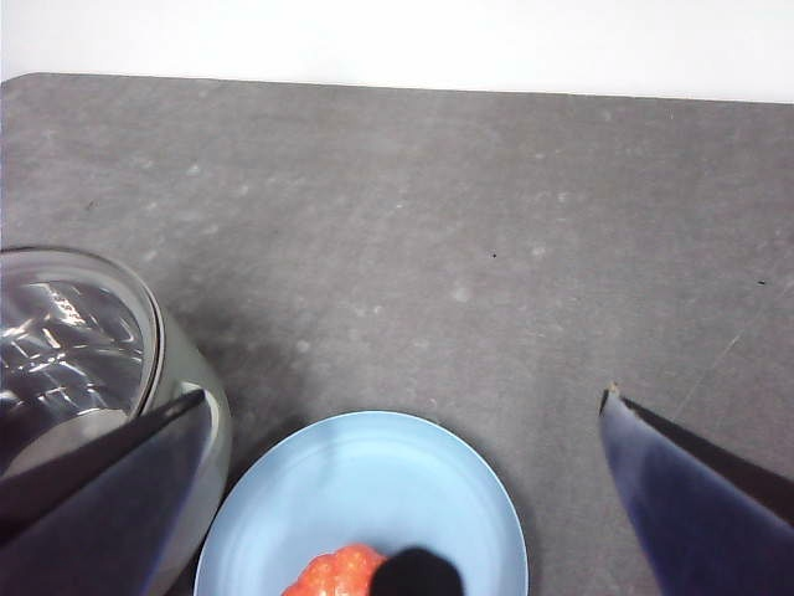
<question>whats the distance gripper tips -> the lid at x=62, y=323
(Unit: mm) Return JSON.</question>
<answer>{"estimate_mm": 352}</answer>
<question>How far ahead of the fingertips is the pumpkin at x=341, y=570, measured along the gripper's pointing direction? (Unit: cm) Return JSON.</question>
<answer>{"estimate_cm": 11.4}</answer>
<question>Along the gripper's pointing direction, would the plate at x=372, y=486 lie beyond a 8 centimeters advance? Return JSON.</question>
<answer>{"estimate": true}</answer>
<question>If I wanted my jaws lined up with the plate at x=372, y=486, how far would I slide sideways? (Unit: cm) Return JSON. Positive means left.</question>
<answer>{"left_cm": 2.3}</answer>
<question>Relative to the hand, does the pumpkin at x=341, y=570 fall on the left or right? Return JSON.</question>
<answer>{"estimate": "left"}</answer>
